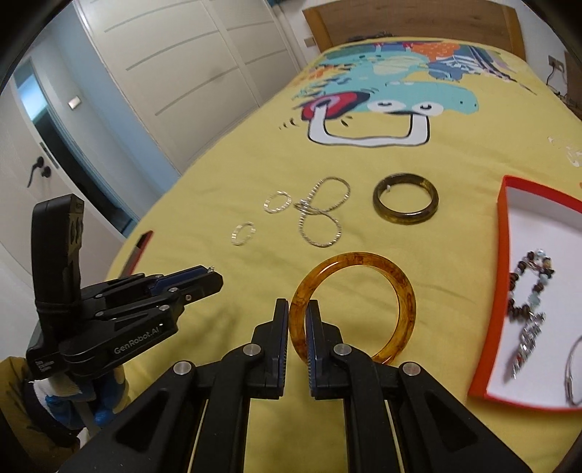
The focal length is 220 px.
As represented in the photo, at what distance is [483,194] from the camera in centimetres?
18.2

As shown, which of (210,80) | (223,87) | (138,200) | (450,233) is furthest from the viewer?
(138,200)

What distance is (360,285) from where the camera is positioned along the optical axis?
197 mm

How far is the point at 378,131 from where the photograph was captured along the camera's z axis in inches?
12.82

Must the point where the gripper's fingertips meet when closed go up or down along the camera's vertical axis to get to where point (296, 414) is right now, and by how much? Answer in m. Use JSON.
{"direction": "down", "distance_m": 0.104}

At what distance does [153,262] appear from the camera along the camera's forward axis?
1.268 feet

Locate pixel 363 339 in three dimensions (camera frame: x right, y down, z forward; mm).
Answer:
(55, 75, 169)

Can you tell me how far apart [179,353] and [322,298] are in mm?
192

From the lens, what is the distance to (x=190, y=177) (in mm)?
594

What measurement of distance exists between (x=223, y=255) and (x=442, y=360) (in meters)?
0.28

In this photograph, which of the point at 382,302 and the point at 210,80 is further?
the point at 210,80

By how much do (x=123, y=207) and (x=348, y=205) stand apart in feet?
5.20

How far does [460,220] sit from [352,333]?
0.514 ft

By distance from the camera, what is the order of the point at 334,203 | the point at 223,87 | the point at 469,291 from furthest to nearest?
the point at 223,87 → the point at 334,203 → the point at 469,291

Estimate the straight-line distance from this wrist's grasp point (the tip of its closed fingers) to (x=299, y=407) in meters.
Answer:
0.10

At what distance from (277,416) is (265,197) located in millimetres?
289

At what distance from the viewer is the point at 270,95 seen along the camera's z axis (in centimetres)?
126.7

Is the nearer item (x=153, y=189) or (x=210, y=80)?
(x=210, y=80)

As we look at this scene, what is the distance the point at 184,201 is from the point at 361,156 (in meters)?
0.41

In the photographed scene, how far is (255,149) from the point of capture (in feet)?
1.56

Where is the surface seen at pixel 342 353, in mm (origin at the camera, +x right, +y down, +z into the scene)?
(17, 38, 74)

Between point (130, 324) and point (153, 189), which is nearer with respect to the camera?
point (130, 324)

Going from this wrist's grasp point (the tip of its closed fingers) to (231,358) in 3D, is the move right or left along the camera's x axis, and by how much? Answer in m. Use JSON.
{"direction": "left", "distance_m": 0.024}

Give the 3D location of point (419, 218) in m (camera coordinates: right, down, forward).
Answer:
(0.124, -0.031, 0.201)

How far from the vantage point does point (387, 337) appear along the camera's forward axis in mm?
161

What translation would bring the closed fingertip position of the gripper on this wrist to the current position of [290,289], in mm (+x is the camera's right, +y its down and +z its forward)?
(-7, 5, 96)

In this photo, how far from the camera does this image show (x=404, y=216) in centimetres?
20.7
